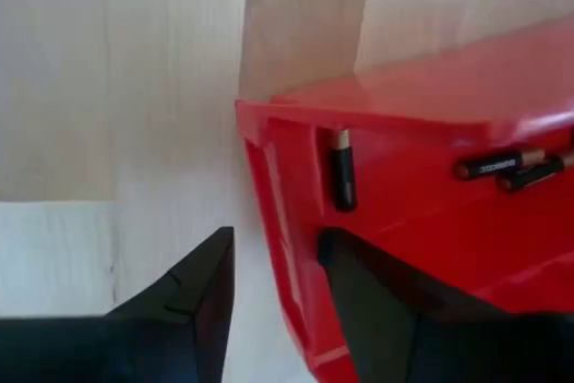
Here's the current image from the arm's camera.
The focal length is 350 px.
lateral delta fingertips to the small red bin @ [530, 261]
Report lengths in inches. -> right: 4.4 inches
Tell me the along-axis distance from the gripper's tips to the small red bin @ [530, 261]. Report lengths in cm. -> 3.5 centimetres
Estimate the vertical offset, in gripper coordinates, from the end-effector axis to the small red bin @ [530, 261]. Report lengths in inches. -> down: 1.1 inches
